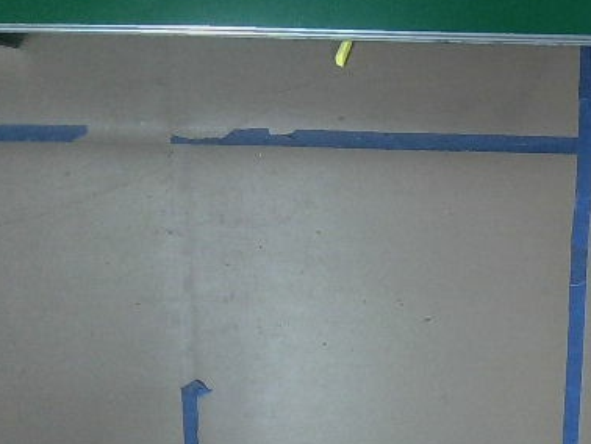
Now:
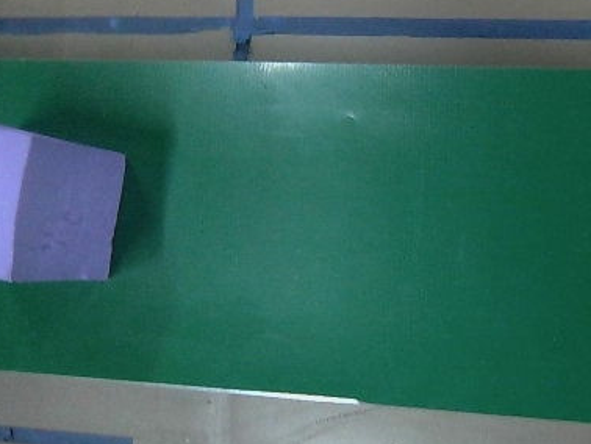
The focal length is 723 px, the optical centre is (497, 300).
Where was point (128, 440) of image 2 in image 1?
[83, 128]
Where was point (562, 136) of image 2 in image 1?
out of view
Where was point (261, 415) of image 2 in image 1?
[213, 93]
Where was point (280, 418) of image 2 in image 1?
[231, 95]
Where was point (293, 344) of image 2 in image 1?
out of view
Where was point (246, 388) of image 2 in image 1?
[204, 22]
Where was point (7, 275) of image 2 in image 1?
out of view
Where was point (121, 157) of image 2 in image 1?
out of view
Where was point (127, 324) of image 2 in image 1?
out of view
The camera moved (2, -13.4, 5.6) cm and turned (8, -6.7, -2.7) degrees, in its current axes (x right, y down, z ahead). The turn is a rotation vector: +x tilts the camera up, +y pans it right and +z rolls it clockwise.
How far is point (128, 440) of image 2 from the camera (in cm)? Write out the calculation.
Match in image 1: (83, 128)
Lens distortion: small
With the camera's turn undone = (83, 128) rotated by (-8, 6.7, 2.7) degrees = (202, 223)
Parallax in y = 223 - 440 = -217 px
Pixels from centre = 223 - 300 = -77 px
Depth = (focal length * move down - pixels from centre * move ahead) / parallax = (723 * (-13.4) - (-77) * 5.6) / (-217) = (-9688.2 - (-431.2)) / (-217) = -9257 / (-217) = 42.7 cm
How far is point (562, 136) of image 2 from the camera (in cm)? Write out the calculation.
Match in image 1: out of view, so can't triangulate
Estimated depth: about 31.1 cm
